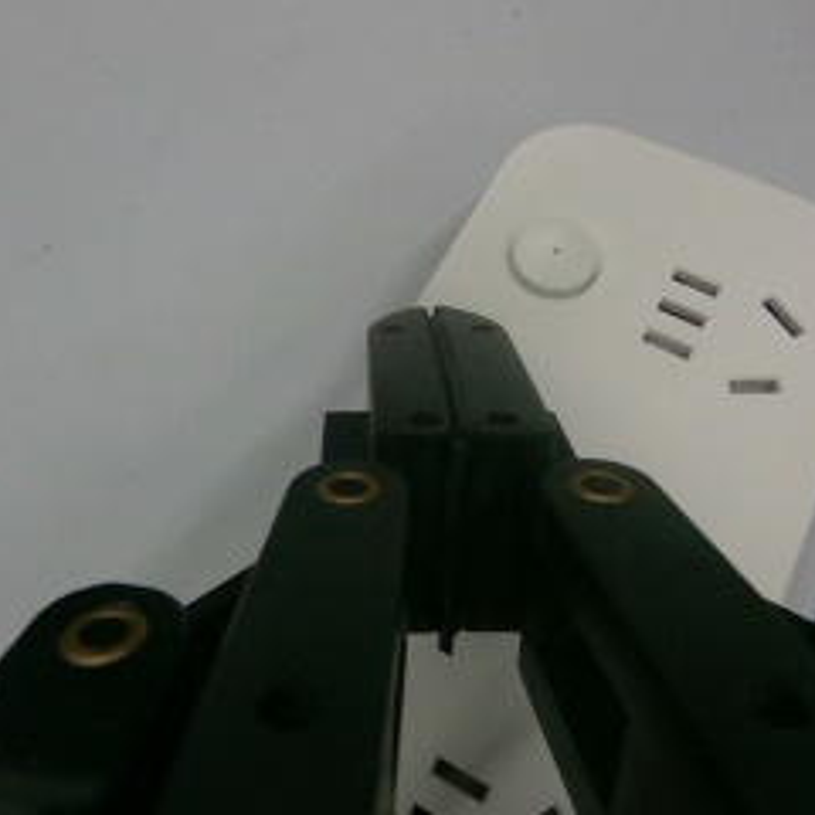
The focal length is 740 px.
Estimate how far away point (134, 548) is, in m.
0.146
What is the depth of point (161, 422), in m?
0.156
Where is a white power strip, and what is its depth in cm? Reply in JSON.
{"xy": [680, 286], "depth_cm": 12.5}
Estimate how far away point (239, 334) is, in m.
0.163
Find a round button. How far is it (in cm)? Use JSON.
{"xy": [555, 246], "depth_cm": 12.8}
